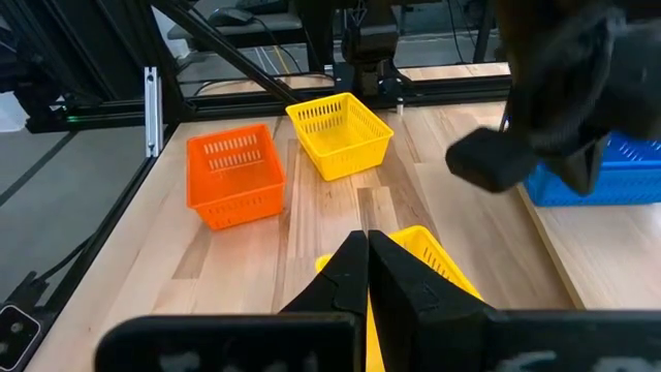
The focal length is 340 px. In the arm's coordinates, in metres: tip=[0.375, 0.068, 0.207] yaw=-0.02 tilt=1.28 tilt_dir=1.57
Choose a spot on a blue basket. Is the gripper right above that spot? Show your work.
Blue basket: at (630, 177)
Going straight down, the gripper lands: below the picture
Gap right in the picture ~ 0.276 m
Gap up in the picture ~ 0.195 m
Picture right, in the arm's axes = (cos(yaw), sin(yaw)) = (cos(-0.02), sin(-0.02)) = (1.000, -0.020)
Picture up, in the arm's axes = (-sin(yaw), cos(yaw)) = (0.020, 1.000)
Move = gap right * picture right + gap up * picture up = 0.276 * (1.000, -0.020) + 0.195 * (0.020, 1.000) = (0.280, 0.189) m
New position = tip + move = (0.375, 0.068) + (0.280, 0.189) = (0.655, 0.257) m
Distance to move = sqrt(0.280**2 + 0.189**2) = 0.338 m
Lined up (within 0.02 m)? 0.338 >= 0.02, so no
